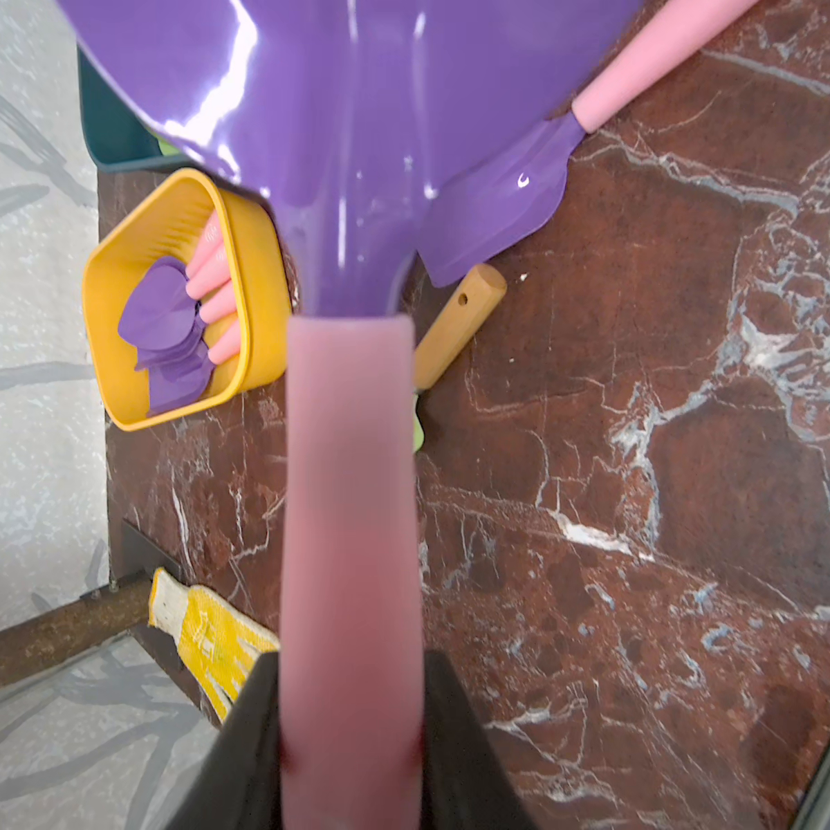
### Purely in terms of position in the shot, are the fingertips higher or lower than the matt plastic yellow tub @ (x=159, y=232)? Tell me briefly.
In the shot, the fingertips appear lower than the matt plastic yellow tub @ (x=159, y=232).

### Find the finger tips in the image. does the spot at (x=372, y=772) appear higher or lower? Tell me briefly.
In the image, the spot at (x=372, y=772) appears lower than the finger tips.

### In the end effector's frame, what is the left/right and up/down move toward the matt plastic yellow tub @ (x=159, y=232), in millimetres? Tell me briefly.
Shift 174 mm to the left and 35 mm up.

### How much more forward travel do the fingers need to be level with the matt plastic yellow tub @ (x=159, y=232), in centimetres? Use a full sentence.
Depth-wise, along the approach, the matt plastic yellow tub @ (x=159, y=232) lies in front of the fingers by 38.0 cm.

